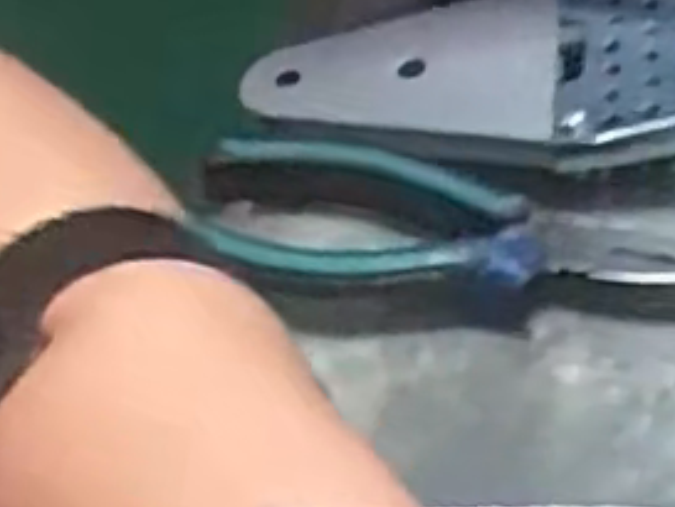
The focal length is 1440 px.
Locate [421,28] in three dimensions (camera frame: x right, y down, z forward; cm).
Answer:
(2.5, -6.5, 42.0)

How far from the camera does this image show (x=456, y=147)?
1.303 feet

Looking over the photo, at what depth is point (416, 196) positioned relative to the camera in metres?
0.386

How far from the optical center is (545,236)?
366 mm

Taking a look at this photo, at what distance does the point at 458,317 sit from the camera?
37.1 centimetres

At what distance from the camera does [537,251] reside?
0.363m

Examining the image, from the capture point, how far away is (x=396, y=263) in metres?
0.369

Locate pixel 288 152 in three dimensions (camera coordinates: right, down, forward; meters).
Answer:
(-0.013, -0.027, 0.393)

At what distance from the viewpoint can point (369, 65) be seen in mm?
415

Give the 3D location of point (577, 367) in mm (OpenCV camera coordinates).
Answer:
(61, 29, 358)

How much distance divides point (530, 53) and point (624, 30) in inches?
1.12

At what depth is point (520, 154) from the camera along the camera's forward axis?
389 millimetres

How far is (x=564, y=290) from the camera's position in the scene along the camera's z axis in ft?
1.200
